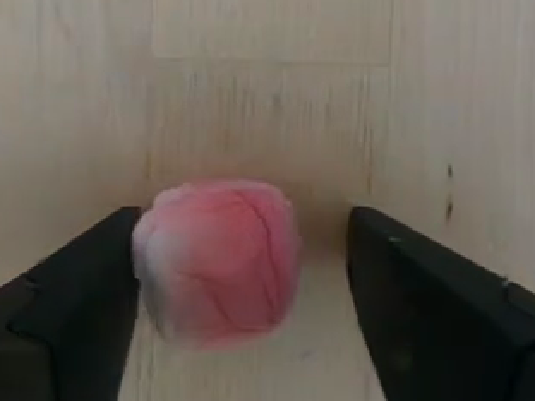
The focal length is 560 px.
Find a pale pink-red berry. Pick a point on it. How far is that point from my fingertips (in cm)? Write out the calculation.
Where the fingertips would meet: pixel (240, 235), depth: about 11.0 cm
Pale pink-red berry: pixel (216, 261), depth: about 9.6 cm
Forward = object depth - fingertip depth = 9.6 - 11.0 = -1.4 cm
Right of the fingertips: about -0.5 cm
Down from the fingertips: about 0.2 cm
Distance = sqrt(forward^2 + right^2 + down^2) = sqrt((-1.4)^2 + (-0.5)^2 + 0.2^2) = 1.5 cm
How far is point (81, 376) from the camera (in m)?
0.07
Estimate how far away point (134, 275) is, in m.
0.10
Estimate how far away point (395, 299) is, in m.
0.08
